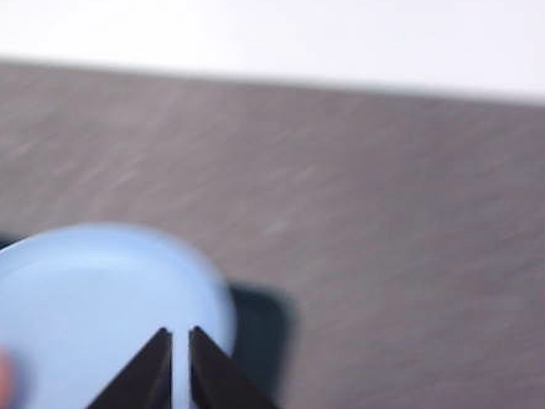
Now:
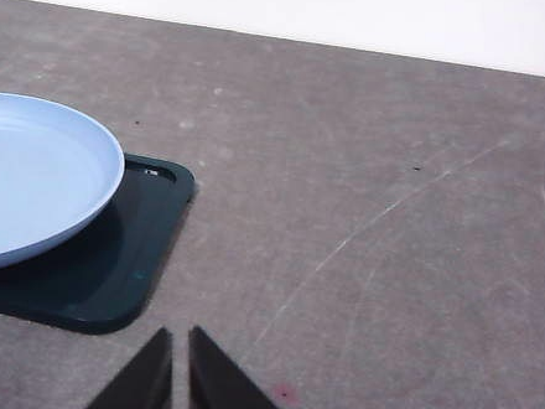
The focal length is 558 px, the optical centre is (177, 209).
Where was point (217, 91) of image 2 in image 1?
[302, 175]
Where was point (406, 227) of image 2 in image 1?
[518, 358]
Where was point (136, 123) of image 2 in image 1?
[228, 230]
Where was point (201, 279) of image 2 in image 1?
out of view
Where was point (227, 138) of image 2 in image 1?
[320, 242]
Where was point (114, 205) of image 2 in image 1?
hidden
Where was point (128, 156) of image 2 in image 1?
[226, 284]
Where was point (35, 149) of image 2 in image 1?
[139, 286]
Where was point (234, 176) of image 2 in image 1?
[333, 297]
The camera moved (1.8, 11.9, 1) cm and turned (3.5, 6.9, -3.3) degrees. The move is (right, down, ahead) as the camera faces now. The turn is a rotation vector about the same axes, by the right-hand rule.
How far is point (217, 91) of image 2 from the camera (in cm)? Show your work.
In image 1: (302, 175)
Lens distortion: small
Corrected for the turn = (302, 175) rotated by (-3.5, -6.9, 3.3) degrees = (234, 215)
Disparity in y = 215 - 91 = 124 px
Pixels from centre = 215 - 209 = 6 px
Depth = (focal length * move down - pixels from centre * move ahead) / disparity = (558 * 11.9 - 6 * 1) / 124 = (6640.2 - 6) / 124 = 6634.2 / 124 = 53.5 cm
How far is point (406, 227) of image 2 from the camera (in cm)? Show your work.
In image 1: (518, 358)
Lens distortion: small
Corrected for the turn = (518, 358) rotated by (-3.5, -6.9, 3.3) degrees = (428, 401)
Disparity in y = 401 - 227 = 174 px
Pixels from centre = 401 - 209 = 192 px
Depth = (focal length * move down - pixels from centre * move ahead) / disparity = (558 * 11.9 - 192 * 1) / 174 = (6640.2 - 192) / 174 = 6448.2 / 174 = 37.1 cm
